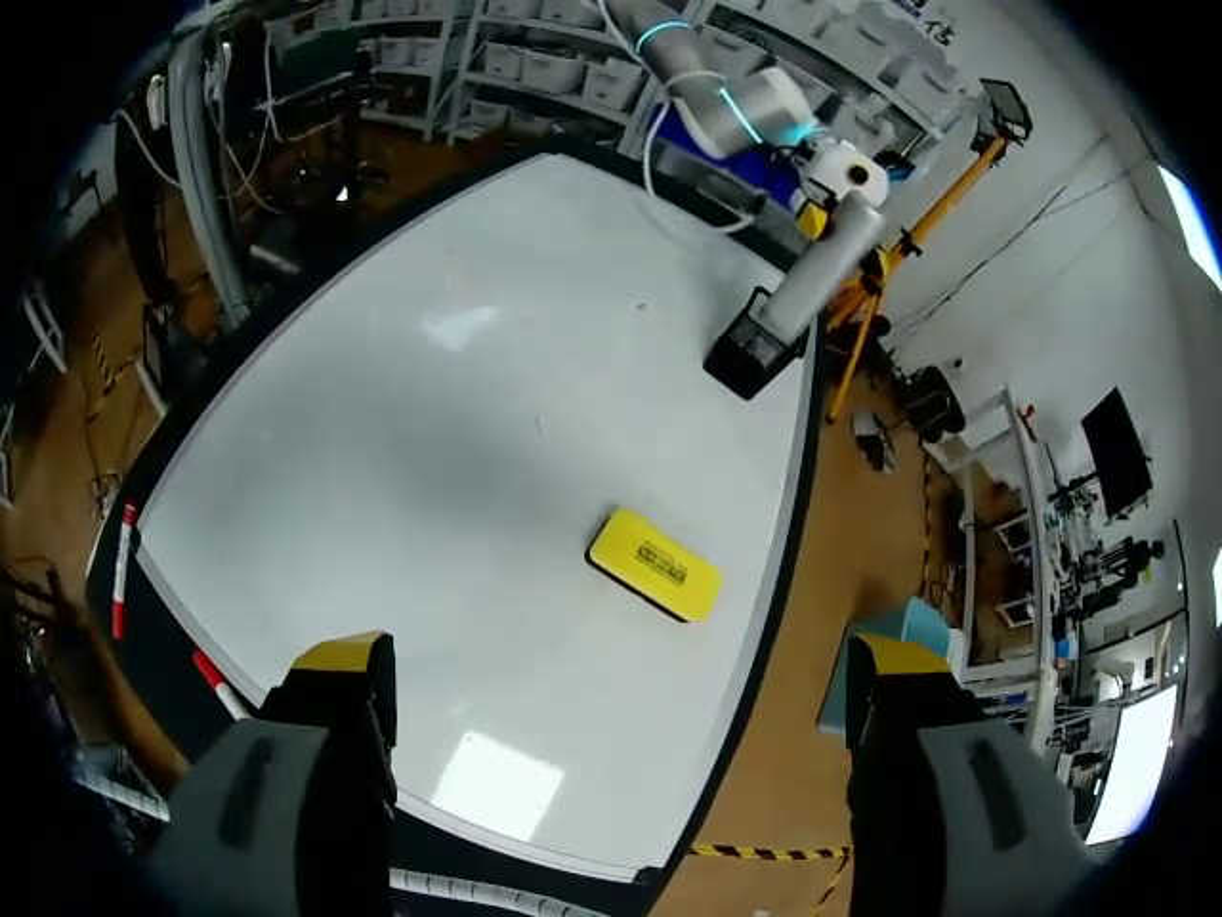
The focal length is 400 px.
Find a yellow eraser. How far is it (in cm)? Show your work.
Position in the image: (646, 562)
Opposite edges: (640, 593), (675, 541)
Size in pixels = √((675 - 640)² + (593 - 541)²) = 63 px
Actual size ≈ 5.2 cm
Distance from the camera = focal length × actual size / size in pixels = 400 × 5.2 / 63 = 33.0 cm
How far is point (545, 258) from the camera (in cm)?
45.0
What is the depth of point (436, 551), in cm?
28.4
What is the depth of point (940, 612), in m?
1.563
